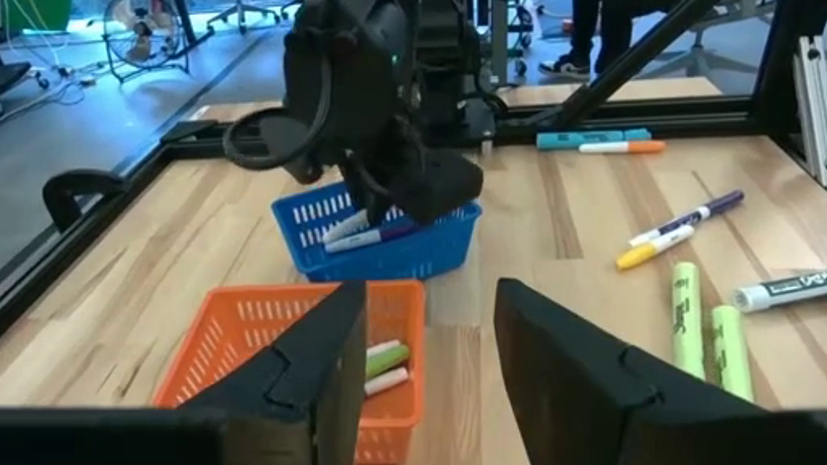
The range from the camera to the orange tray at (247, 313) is 37.8cm.
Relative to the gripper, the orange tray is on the left.
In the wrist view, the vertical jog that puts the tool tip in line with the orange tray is 14.1cm down.
